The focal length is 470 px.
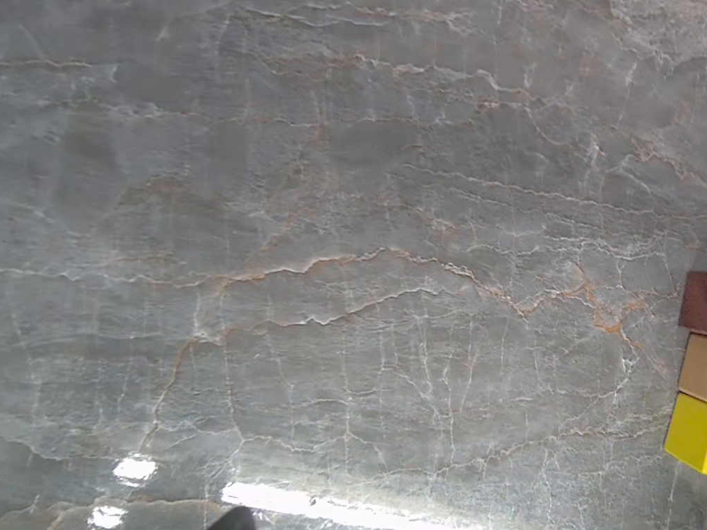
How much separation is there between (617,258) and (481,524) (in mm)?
136

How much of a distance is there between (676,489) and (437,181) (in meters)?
0.20

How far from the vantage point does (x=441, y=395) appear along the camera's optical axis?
20.7cm

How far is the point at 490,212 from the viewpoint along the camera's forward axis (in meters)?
0.21

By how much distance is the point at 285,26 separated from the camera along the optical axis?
0.20 m

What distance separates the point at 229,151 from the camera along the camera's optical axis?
0.20 meters

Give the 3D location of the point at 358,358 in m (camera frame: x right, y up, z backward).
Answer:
(0.004, -0.038, -0.206)

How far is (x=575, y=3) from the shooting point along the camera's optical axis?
0.20 meters

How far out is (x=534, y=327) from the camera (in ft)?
0.68

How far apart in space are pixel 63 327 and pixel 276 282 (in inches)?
2.90

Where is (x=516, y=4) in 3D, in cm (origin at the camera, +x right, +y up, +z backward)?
(7.5, 11.2, -20.5)

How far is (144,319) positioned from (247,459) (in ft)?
0.21

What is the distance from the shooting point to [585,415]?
20.9cm

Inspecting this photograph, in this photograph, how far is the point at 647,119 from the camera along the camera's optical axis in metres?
0.21

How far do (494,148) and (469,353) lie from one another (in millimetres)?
89

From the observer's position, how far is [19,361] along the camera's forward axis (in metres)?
0.20

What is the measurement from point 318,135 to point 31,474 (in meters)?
0.16

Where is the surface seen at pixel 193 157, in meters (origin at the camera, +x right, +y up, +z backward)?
(-0.058, 0.039, -0.203)
